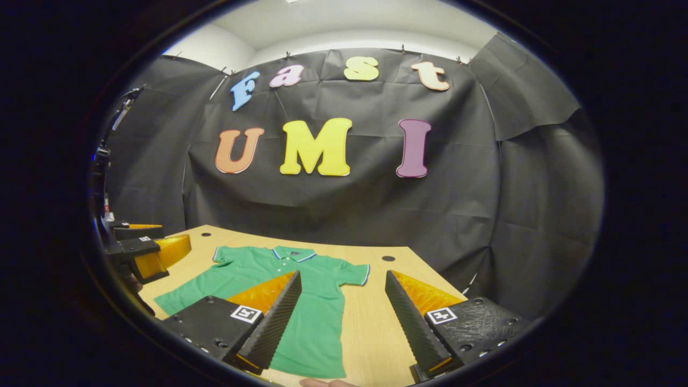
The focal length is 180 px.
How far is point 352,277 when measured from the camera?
48.3 cm

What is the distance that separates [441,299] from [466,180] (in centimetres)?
76.0

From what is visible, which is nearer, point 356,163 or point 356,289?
point 356,289

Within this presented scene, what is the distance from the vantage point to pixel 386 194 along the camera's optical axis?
764 mm

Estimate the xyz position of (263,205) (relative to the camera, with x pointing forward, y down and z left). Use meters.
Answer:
(0.796, 0.038, 0.413)

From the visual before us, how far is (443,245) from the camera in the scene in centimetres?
66.8

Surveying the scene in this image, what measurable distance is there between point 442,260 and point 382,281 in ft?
1.255

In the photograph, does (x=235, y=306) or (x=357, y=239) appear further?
(x=357, y=239)

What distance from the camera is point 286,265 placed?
51.7 cm

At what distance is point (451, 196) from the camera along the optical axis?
67.4 cm

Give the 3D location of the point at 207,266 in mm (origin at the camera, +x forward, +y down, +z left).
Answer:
(387, 257, 460)

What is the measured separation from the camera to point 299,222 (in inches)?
31.83

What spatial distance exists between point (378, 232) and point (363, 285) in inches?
15.02

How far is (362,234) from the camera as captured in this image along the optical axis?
0.804 meters

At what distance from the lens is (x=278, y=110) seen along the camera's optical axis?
785 millimetres

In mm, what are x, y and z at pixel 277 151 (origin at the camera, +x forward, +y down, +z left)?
(793, -271, 348)

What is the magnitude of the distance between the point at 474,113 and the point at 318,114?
0.847 metres

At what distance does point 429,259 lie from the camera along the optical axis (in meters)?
0.693

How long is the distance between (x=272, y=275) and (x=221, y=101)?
132.1 centimetres

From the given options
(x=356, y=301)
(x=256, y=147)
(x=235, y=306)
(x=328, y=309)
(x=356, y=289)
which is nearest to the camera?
(x=235, y=306)

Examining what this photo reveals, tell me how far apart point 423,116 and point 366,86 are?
1.151ft

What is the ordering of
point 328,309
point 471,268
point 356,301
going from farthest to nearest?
point 471,268 → point 356,301 → point 328,309
